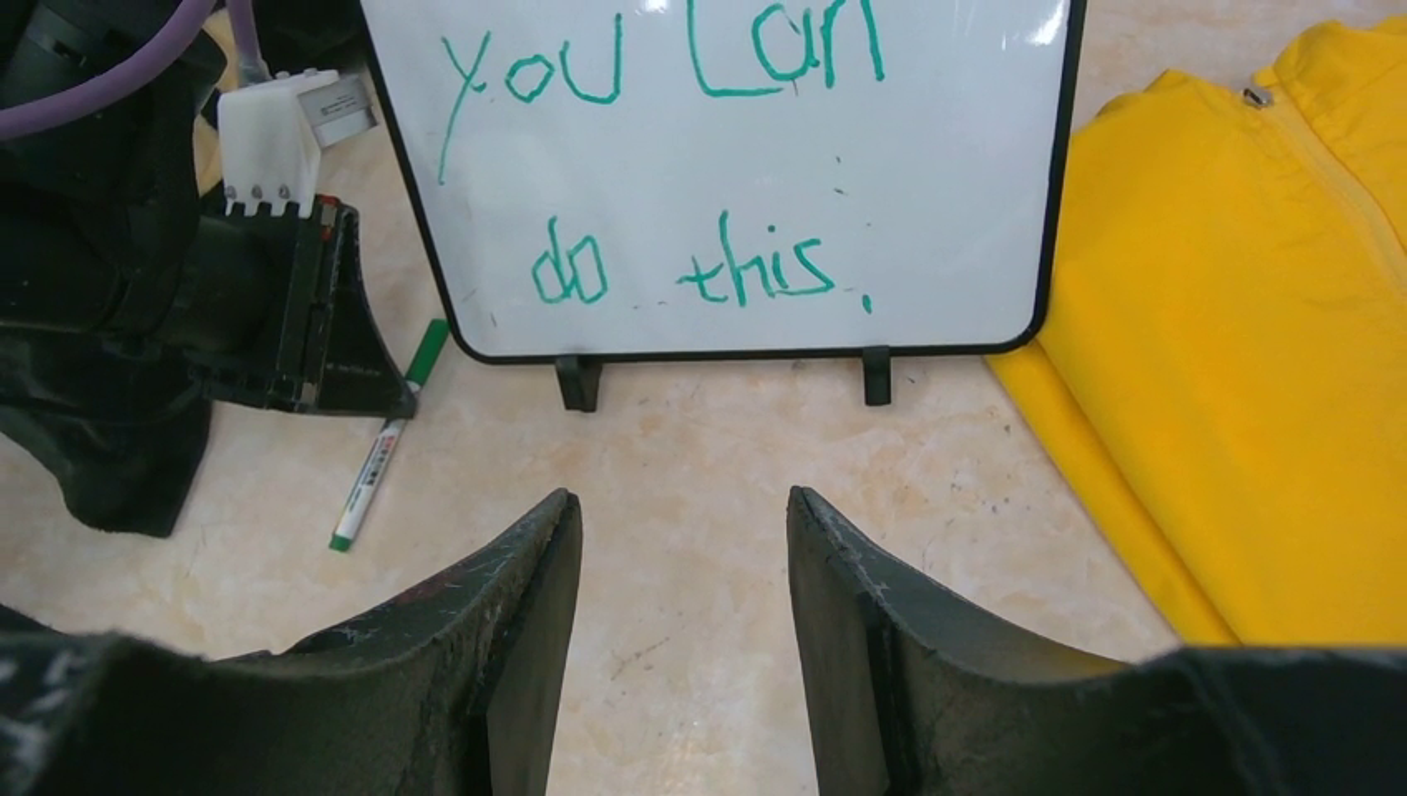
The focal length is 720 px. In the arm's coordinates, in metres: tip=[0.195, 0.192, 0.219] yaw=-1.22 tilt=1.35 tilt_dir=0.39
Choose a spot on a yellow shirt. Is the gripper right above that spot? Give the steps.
Yellow shirt: pixel (1260, 382)
Spot straight below the gripper: (761, 653)
Error right in the image ≈ 0.227 m
Error up in the image ≈ 0.101 m
Image right, in the arm's axes = (cos(yaw), sin(yaw)) = (cos(-1.22), sin(-1.22)) = (0.344, -0.939)
Image up, in the arm's axes = (-sin(yaw), cos(yaw)) = (0.939, 0.344)
Move = error right · image right + error up · image up = 0.227 · (0.344, -0.939) + 0.101 · (0.939, 0.344) = (0.173, -0.178) m
Goal = tip + move = (0.195, 0.192) + (0.173, -0.178) = (0.368, 0.014) m
Distance to move = √(0.173² + (-0.178)²) = 0.248 m
Lined up (within 0.02 m)? 0.248 ≥ 0.02, so no
